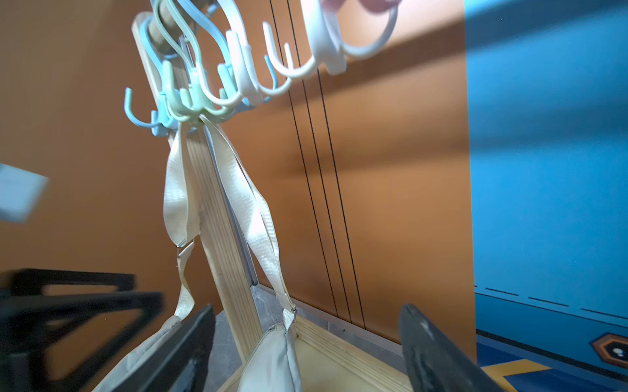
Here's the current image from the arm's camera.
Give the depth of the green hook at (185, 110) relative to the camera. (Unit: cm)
24.1 cm
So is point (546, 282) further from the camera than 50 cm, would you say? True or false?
false
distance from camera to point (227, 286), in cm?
35.1 cm
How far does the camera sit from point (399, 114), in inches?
12.4 in
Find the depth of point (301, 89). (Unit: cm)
40.3 cm
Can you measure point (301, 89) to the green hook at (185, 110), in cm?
22.3 cm
